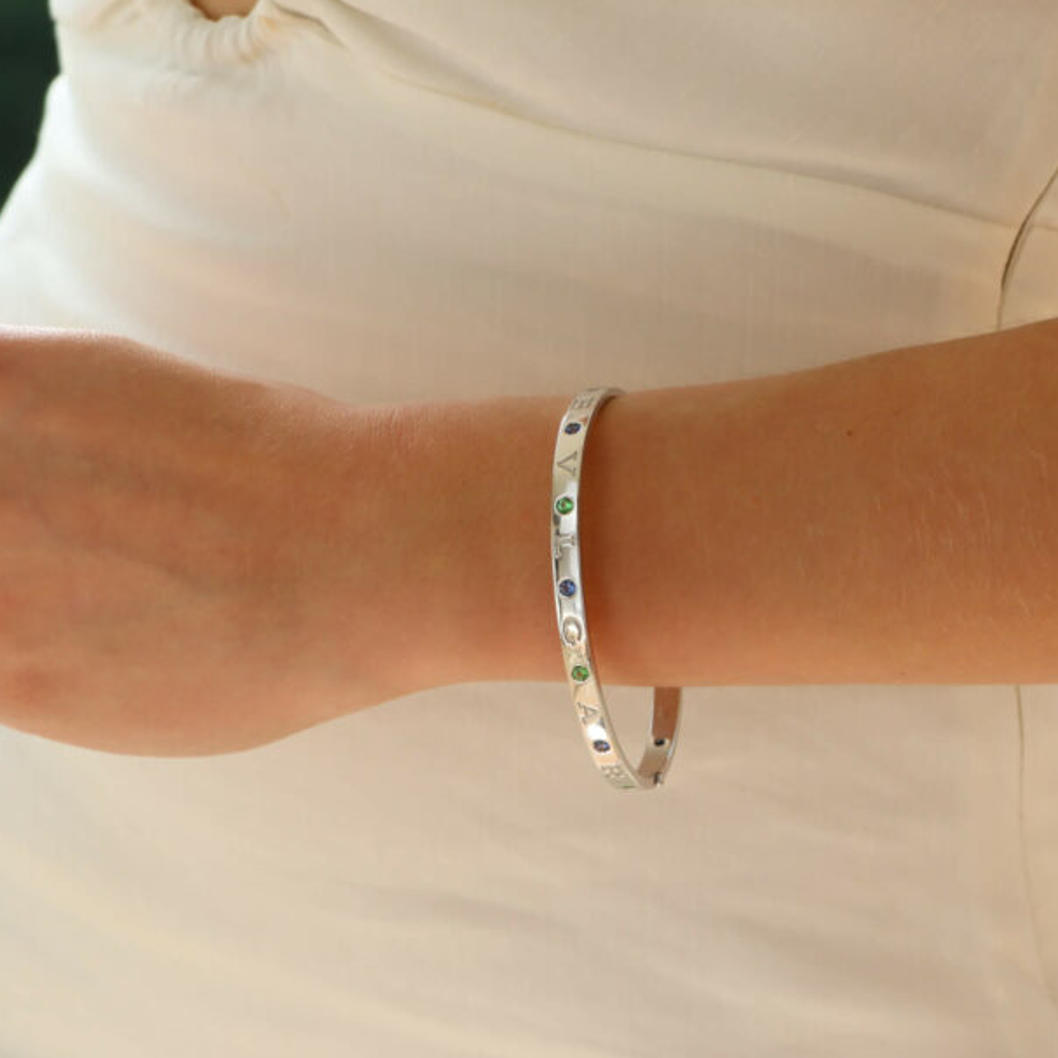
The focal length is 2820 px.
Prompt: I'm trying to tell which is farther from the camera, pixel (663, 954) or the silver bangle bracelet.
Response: pixel (663, 954)

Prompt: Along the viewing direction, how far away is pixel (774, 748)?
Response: 540 mm

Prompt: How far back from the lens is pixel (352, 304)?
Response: 565 mm

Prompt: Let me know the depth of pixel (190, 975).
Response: 591 mm

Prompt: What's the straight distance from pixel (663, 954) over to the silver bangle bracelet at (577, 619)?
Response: 100 mm

